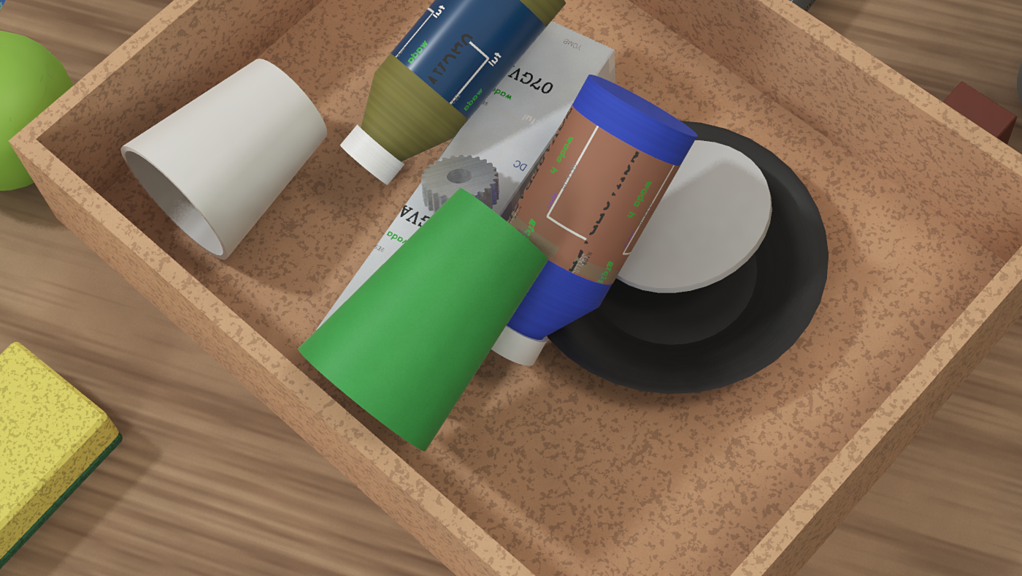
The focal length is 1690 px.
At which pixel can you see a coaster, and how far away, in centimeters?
[701,223], 80.6 centimeters

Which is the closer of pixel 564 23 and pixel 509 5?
pixel 509 5

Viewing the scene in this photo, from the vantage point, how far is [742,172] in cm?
81.6

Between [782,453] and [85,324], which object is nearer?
[782,453]

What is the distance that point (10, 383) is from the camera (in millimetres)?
797

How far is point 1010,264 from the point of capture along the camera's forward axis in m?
0.739

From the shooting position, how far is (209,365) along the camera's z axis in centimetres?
82.7

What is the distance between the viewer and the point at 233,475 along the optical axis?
800mm

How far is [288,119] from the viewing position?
0.818 meters

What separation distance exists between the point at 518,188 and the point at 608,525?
16.6 cm

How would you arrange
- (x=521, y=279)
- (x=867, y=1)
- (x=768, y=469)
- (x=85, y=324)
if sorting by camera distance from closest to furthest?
(x=521, y=279) → (x=768, y=469) → (x=85, y=324) → (x=867, y=1)

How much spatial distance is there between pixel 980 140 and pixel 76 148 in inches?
16.99

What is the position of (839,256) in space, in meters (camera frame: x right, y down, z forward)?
(0.160, -0.016, 0.827)

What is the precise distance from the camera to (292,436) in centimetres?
80.7

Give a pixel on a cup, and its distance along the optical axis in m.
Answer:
(227, 154), 0.801 m

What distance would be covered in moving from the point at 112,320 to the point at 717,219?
303 mm

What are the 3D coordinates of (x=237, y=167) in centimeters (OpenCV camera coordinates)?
(-13.0, -5.7, 80.3)

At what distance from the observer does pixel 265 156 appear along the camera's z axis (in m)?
0.811

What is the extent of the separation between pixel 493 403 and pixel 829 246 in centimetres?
18.3
